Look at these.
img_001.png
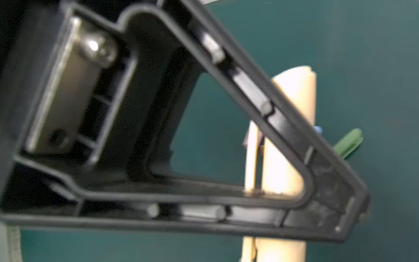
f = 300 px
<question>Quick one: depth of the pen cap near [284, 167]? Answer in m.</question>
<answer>Approximately 0.074 m.</answer>
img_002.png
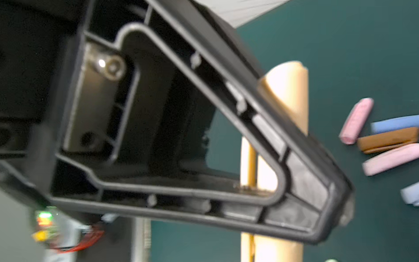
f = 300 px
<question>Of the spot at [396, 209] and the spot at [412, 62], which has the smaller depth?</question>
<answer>The spot at [396, 209].</answer>
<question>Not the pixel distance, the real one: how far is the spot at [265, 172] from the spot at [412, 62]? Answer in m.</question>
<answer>Approximately 0.355 m.</answer>
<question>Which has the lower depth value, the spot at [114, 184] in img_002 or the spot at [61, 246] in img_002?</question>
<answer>The spot at [114, 184] in img_002.</answer>
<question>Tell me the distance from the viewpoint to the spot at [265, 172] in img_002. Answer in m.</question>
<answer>Approximately 0.077 m.</answer>
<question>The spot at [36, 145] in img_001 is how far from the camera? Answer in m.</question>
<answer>Approximately 0.075 m.</answer>
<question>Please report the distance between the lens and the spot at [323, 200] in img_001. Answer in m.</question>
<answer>Approximately 0.070 m.</answer>
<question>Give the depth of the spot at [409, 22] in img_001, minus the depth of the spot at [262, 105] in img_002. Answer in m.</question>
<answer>0.408 m.</answer>
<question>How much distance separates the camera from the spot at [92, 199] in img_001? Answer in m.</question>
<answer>Approximately 0.078 m.</answer>
